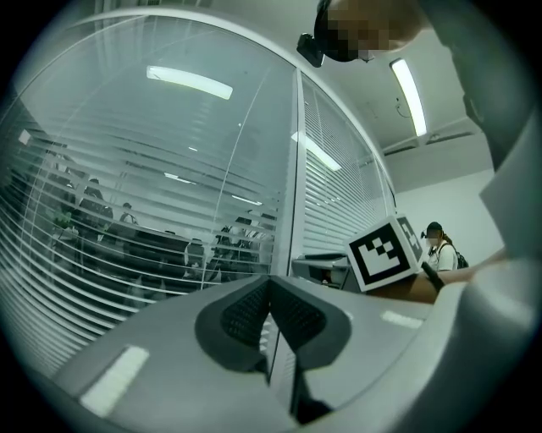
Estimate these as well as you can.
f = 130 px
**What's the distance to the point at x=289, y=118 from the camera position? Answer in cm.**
36.2 cm

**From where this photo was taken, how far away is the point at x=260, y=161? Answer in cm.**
27.9 cm

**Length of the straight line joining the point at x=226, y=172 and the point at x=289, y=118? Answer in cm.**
30.6 cm

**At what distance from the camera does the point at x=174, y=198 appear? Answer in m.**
0.177 m

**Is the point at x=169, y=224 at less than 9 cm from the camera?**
no

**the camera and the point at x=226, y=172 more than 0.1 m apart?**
yes

